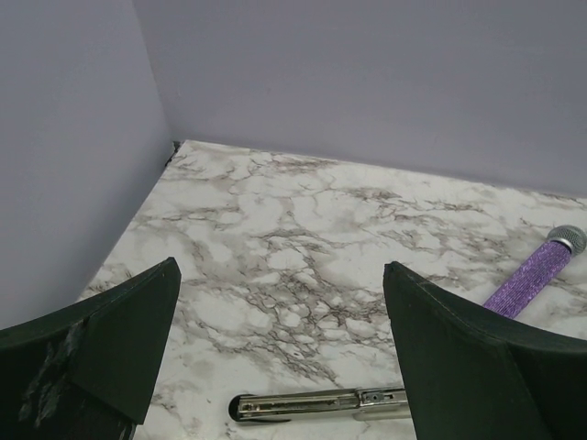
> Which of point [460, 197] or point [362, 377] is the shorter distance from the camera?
point [362, 377]
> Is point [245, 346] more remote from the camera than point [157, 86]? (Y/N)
N.
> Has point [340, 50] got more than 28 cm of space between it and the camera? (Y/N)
Y.
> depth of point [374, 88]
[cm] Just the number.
59.4
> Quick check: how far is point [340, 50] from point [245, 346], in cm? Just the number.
46.1
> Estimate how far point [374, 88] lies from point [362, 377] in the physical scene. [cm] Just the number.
44.4
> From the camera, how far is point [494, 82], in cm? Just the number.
54.8
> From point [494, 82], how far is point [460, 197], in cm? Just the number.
19.7
